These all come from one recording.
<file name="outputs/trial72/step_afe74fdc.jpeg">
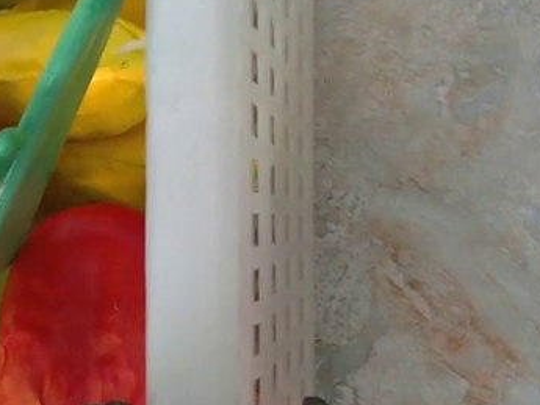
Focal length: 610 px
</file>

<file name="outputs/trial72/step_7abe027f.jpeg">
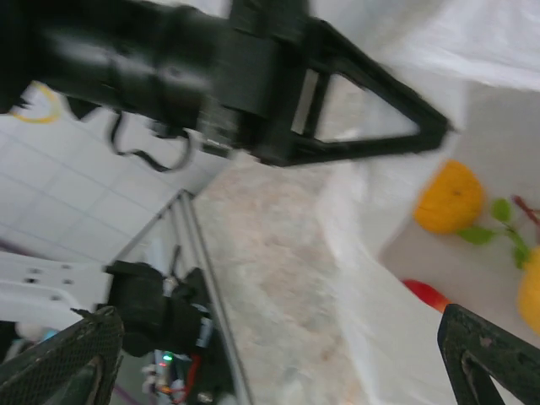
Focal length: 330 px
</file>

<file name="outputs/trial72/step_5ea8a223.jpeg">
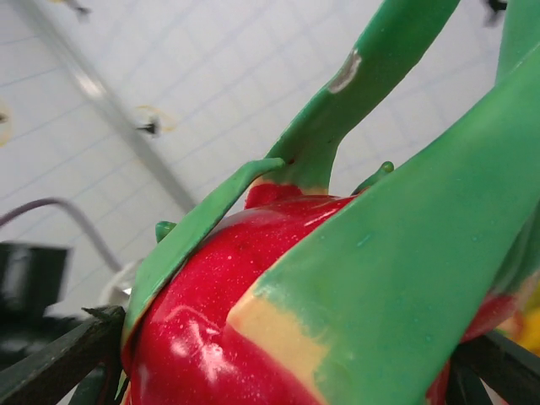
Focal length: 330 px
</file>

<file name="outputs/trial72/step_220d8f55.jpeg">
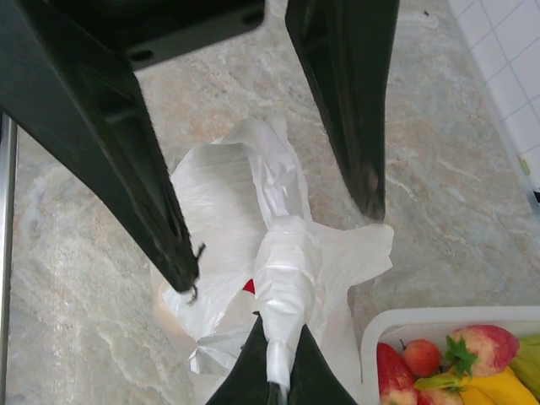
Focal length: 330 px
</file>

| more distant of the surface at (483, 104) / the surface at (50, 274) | the surface at (483, 104) |
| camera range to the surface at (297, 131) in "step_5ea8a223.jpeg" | 9.6 cm |
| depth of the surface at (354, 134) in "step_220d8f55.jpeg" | 8.5 cm |
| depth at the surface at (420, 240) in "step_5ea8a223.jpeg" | 6.3 cm |
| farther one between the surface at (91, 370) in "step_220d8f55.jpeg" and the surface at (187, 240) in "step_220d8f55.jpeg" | the surface at (91, 370) in "step_220d8f55.jpeg" |
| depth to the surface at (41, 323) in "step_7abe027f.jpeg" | 31.2 cm |
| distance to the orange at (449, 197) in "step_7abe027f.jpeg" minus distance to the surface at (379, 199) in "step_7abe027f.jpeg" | 12.2 cm |
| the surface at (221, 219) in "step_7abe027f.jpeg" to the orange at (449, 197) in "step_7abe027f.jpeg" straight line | 35.6 cm |
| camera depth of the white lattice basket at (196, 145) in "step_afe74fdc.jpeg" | 7.4 cm |
